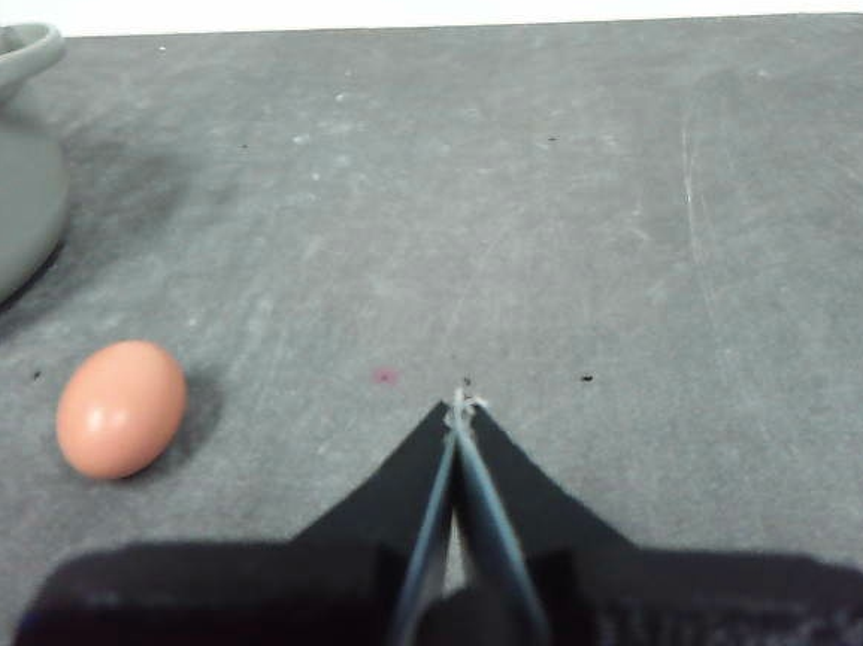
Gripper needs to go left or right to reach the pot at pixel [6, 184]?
left
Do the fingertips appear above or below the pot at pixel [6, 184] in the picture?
below
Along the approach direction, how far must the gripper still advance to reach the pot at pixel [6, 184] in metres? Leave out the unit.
0.198
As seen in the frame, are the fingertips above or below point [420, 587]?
above
